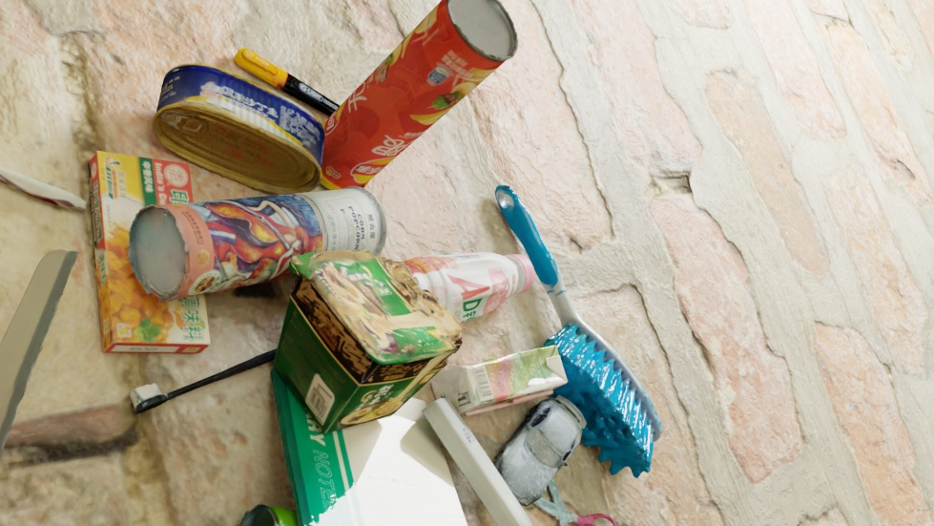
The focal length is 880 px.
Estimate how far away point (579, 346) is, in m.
0.857
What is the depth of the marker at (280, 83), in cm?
81.8
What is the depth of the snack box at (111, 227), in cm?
67.6
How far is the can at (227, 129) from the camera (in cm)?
73.2
